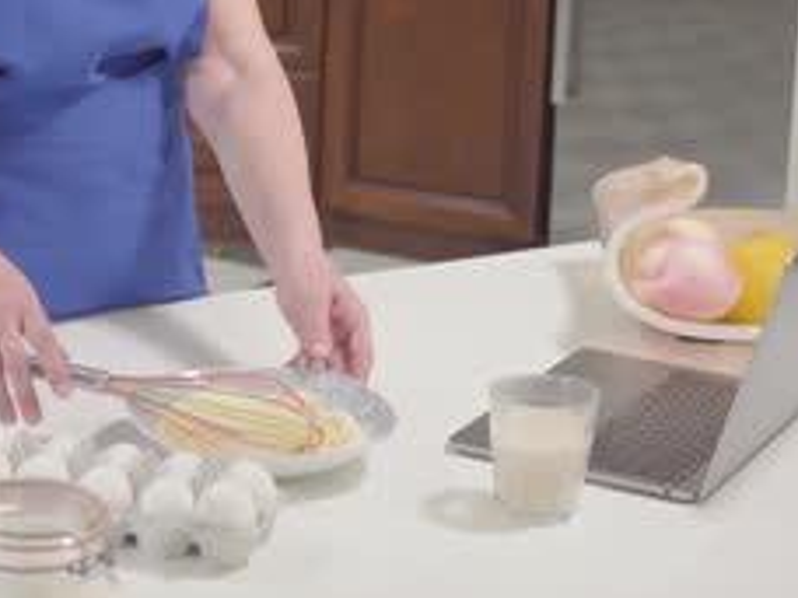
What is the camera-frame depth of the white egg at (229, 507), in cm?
176.0
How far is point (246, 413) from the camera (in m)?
2.039
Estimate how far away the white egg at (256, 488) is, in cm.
179.5
